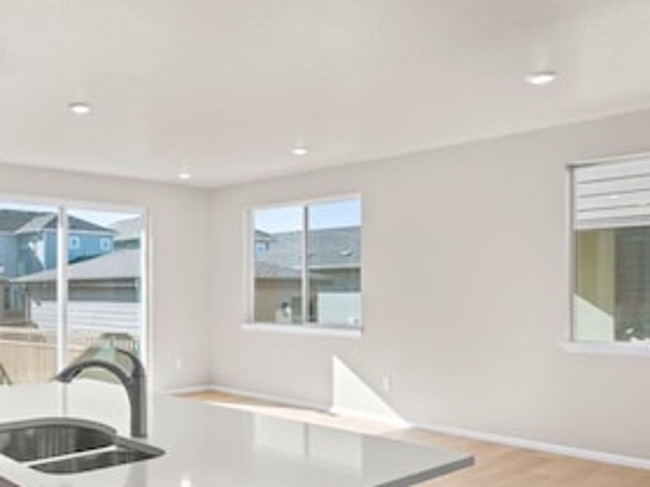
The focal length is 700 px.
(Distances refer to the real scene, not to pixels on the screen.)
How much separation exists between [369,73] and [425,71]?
0.31 m

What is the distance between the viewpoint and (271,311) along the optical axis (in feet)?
26.3

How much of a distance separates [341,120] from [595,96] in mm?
1626

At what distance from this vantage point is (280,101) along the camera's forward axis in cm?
480

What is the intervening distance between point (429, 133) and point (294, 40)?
8.22ft

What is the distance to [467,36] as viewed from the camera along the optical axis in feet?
12.4

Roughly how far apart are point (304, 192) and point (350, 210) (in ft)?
1.99

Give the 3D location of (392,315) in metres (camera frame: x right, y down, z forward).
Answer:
(0.59, 0.70, 6.77)

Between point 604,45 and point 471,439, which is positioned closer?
point 604,45

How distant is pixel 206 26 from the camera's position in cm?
340

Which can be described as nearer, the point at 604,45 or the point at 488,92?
the point at 604,45

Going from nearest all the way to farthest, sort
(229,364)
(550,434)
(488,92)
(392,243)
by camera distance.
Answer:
(488,92), (550,434), (392,243), (229,364)

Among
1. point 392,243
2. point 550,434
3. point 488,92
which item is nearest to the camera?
point 488,92

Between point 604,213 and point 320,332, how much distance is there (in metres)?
2.86

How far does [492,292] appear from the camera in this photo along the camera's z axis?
6.15 m

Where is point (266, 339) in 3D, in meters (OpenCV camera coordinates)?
(-0.68, 1.09, 7.85)

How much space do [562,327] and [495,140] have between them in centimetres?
160

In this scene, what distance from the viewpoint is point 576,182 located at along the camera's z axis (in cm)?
586

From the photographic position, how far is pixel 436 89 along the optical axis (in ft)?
15.5

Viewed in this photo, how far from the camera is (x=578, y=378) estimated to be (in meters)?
5.68

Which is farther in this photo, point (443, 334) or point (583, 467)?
point (443, 334)

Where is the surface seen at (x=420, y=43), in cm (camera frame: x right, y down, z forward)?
(45, -101, 384)

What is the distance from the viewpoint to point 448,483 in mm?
4659
